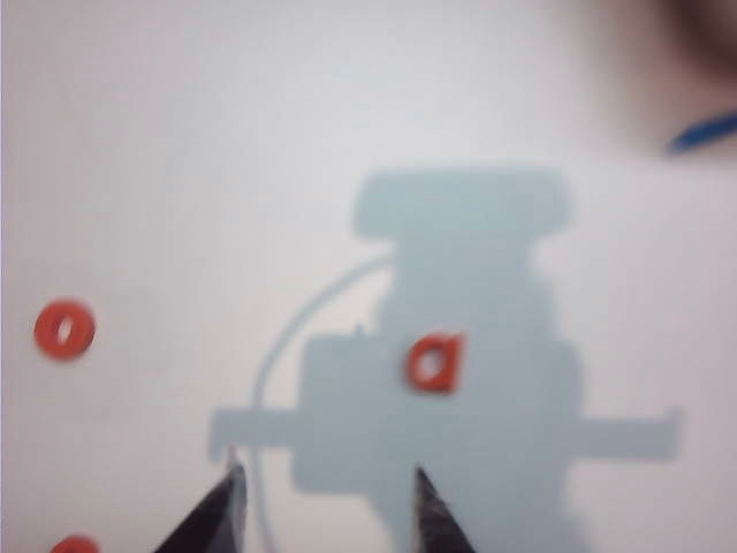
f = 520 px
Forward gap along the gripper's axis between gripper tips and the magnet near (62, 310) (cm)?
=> 12.2 centimetres.
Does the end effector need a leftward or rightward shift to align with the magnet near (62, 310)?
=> Left.
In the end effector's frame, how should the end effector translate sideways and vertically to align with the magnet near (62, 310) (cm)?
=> Left by 12.9 centimetres, then down by 5.1 centimetres.
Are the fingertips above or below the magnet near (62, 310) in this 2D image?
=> Below.
